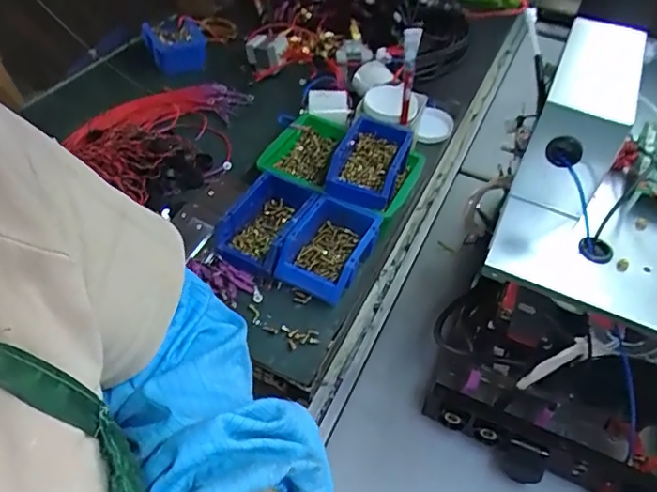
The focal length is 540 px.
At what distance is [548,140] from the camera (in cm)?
48.3

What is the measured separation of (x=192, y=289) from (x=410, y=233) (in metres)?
0.660

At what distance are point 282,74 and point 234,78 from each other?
109mm

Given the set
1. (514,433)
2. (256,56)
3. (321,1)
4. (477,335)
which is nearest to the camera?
(514,433)

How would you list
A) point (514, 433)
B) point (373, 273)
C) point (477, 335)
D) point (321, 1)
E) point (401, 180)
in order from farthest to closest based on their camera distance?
1. point (321, 1)
2. point (401, 180)
3. point (373, 273)
4. point (477, 335)
5. point (514, 433)

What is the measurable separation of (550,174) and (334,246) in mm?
414

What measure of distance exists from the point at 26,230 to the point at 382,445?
59.1cm

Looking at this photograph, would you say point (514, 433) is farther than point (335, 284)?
No

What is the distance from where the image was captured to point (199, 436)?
0.264 metres

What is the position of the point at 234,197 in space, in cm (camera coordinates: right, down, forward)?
(-15.7, -8.1, 90.1)

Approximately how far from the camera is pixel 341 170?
0.856 metres

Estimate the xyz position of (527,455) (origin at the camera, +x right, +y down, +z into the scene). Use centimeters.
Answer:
(23.1, 24.4, 63.0)

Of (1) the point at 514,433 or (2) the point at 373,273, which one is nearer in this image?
(1) the point at 514,433

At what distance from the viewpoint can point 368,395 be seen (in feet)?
2.508

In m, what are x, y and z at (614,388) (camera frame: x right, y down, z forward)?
(0.355, 0.177, 0.672)

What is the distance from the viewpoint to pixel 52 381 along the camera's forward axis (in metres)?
0.203

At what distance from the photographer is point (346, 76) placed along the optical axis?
1.171 m

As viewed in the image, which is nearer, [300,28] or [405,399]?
[405,399]

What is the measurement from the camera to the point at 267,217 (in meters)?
0.894

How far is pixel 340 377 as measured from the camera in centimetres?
75.3

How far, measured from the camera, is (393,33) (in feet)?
4.155

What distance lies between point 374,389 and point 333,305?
132mm

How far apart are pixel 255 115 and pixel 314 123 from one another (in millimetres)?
125
